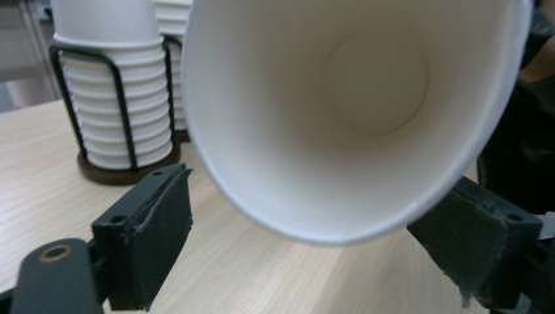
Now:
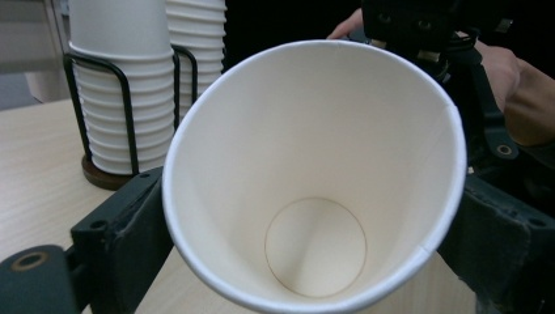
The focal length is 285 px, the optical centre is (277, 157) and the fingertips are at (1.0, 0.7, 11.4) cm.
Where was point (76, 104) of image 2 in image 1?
[67, 100]
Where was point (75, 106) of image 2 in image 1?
[66, 103]
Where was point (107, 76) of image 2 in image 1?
[98, 66]
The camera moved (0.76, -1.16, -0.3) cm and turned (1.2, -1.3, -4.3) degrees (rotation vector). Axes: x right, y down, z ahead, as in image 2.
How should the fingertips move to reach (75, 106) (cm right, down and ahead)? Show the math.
In image 1: (66, 103)
Lens distortion: small, but the parallax is too slight for a reliable depth
Depth by eye ≈ 26.4 cm
Right of the camera ≈ -19.0 cm
Down from the camera ≈ -4.8 cm
Offset = (right, down, depth) − fingertips = (-19.0, -4.8, 26.4) − (1.0, 0.7, 11.4) = (-20.0, -5.5, 15.0) cm
Between the fingers? no
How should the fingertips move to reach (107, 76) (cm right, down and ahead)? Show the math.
In image 1: (98, 66)
Lens distortion: small
Corrected for the turn = (98, 66) rotated by (-1.2, 1.3, 4.3) degrees = (115, 61)
Disparity in y = 61 − 76 = -15 px
Pixels from centre = 61 − 157 = -96 px
Depth = (focal length × move down − pixels from centre × move ahead) / disparity = (285 × (-1.16) − (-96) × (-0.3)) / (-15) = (-330.6 − 28.8) / (-15) = -359.4 / (-15) = 24.0 cm
Right of the camera = (x − centre x) × depth / focal length = (107 − 277) × 24.0 / 285 = -14.3 cm
Down from the camera = (y − centre y) × depth / focal length = (76 − 157) × 24.0 / 285 = -6.8 cm
Offset = (right, down, depth) − fingertips = (-14.3, -6.8, 24.0) − (1.0, 0.7, 11.4) = (-15.3, -7.5, 12.6) cm
Between the fingers? no
